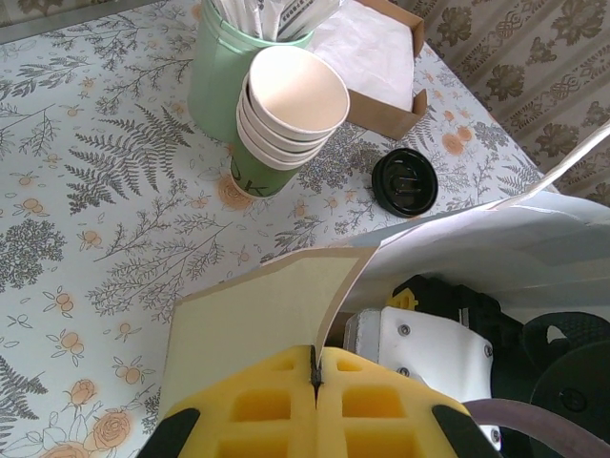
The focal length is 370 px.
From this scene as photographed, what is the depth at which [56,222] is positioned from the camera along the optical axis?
1.139 feet

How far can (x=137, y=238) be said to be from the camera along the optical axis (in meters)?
0.369

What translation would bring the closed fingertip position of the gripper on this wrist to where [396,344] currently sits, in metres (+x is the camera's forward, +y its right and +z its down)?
(0.084, 0.040, 0.021)

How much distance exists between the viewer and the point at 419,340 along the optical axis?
184mm

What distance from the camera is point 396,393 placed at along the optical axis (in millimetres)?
69

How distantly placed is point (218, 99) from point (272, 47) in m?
0.096

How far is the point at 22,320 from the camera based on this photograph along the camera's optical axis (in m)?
0.311

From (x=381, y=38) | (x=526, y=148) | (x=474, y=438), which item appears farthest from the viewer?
(x=526, y=148)

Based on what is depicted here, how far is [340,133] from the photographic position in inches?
20.27

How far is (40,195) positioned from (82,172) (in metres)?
0.043

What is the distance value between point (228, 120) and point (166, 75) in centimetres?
11.7

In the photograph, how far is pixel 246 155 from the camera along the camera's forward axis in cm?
34.9

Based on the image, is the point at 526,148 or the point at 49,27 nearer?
the point at 49,27

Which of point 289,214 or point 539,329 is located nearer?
point 539,329

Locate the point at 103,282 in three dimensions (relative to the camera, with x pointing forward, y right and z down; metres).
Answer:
(0.343, -0.191, 0.050)

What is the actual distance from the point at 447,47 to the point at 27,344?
0.791 m

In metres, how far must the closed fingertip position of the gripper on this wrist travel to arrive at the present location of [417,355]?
0.103

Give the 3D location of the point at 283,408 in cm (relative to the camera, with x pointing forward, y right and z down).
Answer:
(7.1, -0.5, 3.5)

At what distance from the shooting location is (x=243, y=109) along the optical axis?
316 mm

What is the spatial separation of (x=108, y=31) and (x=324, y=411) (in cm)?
52.2

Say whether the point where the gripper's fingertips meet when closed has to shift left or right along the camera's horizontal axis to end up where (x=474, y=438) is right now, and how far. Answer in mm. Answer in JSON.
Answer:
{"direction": "right", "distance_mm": 23}

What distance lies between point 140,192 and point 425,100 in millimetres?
390

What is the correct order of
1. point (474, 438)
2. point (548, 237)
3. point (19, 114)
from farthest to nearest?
1. point (19, 114)
2. point (548, 237)
3. point (474, 438)

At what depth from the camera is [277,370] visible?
7.8 cm

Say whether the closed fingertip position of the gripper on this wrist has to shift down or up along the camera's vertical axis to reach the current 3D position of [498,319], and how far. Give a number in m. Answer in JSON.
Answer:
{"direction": "down", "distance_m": 0.022}

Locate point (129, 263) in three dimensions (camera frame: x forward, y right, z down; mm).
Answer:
(358, -173, 33)

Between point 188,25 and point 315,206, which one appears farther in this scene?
point 188,25
